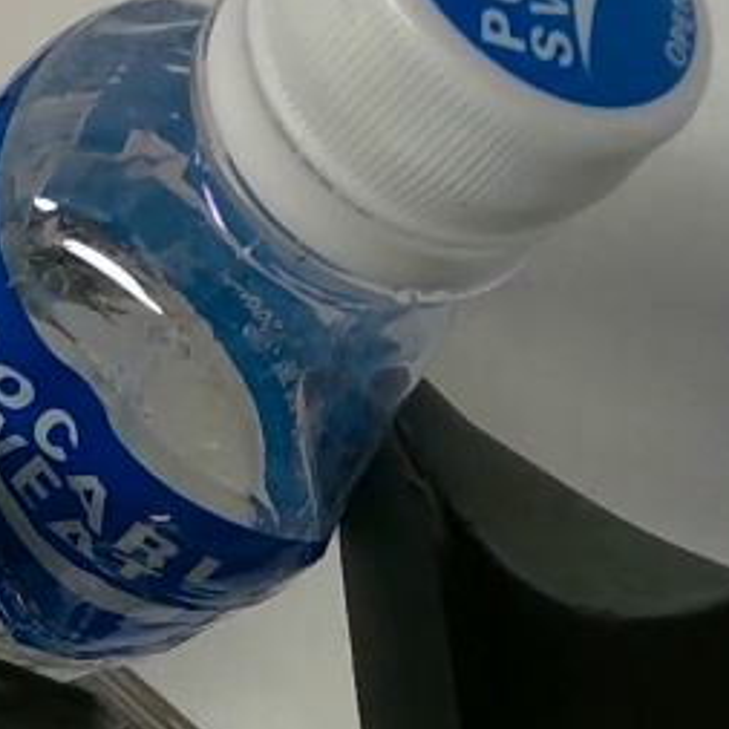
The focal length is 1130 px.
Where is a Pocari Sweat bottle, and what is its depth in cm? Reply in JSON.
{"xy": [229, 206], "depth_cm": 9.2}
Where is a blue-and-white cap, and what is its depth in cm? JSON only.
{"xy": [465, 41], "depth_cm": 7.3}
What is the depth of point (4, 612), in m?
0.133
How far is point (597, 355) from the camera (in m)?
0.332
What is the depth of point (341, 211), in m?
0.084
